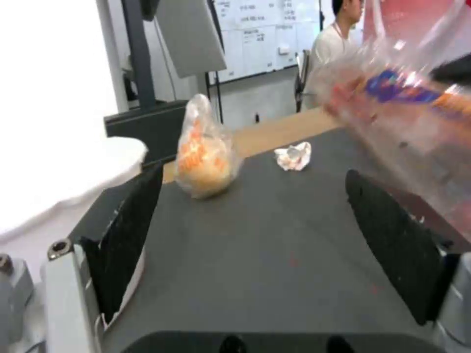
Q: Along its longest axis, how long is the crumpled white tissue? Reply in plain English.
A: Looks like 5.7 centimetres.
